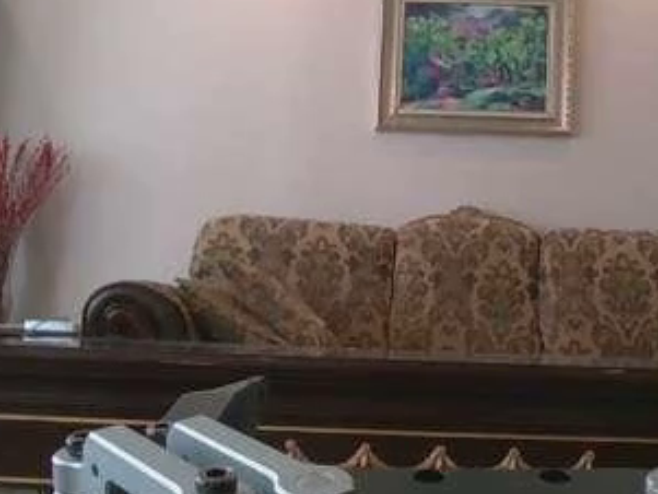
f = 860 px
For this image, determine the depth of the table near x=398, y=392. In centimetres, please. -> Around 123.9 cm.
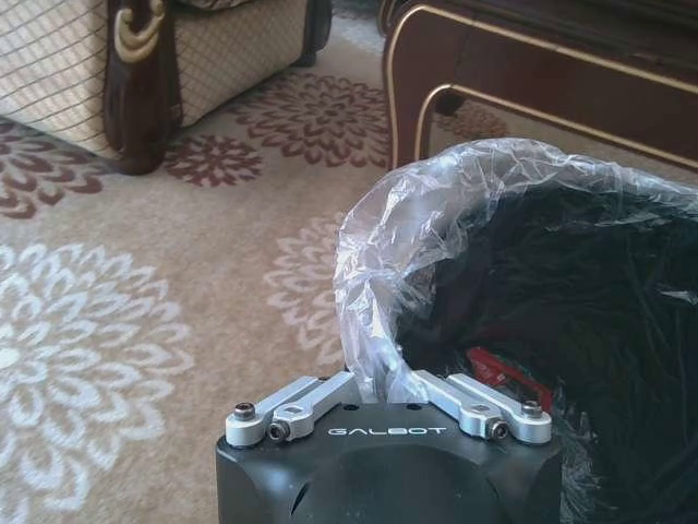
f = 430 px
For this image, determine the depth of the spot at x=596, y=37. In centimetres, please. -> Around 55.7 cm.
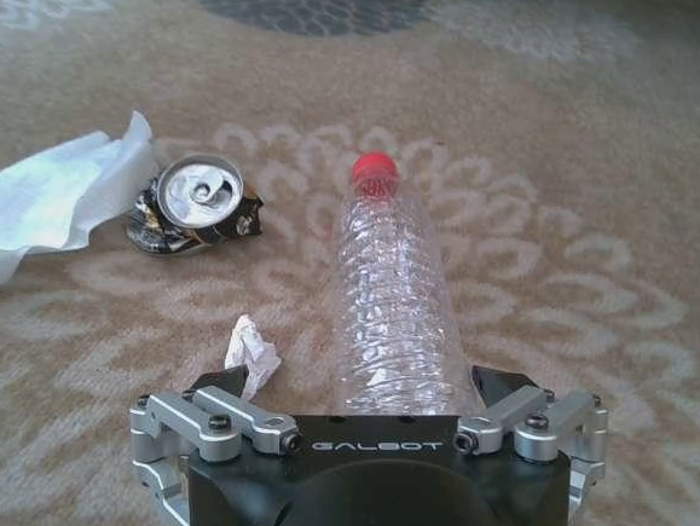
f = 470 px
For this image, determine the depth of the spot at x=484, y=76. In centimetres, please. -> Around 56.5 cm.
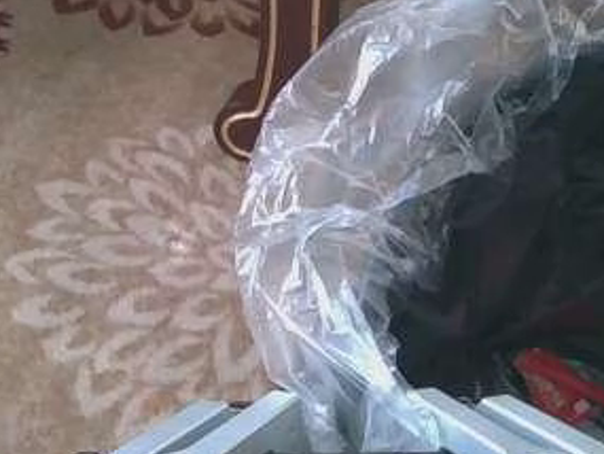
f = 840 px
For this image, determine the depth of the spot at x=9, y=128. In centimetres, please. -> Around 80.9 cm.
